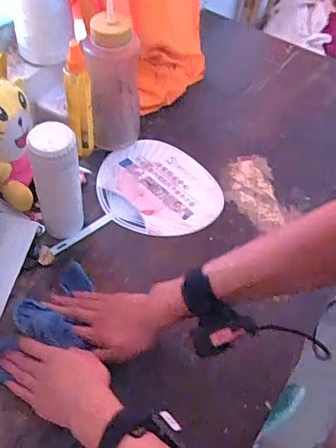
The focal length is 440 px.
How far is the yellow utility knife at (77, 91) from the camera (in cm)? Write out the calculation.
Opposite edges: (73, 39), (85, 157)
Real span across the view: about 19.8 cm
Span in the image = sqrt((85 - 73)^2 + (157 - 39)^2) = 119 px
Depth = focal length * real span / span in the image = 440 * 19.8 / 119 = 73.2 cm
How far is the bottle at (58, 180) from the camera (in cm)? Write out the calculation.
Opposite edges: (46, 121), (71, 236)
Real span across the view: about 16.9 cm
Span in the image = sqrt((71 - 46)^2 + (236 - 121)^2) = 118 px
Depth = focal length * real span / span in the image = 440 * 16.9 / 118 = 63.0 cm
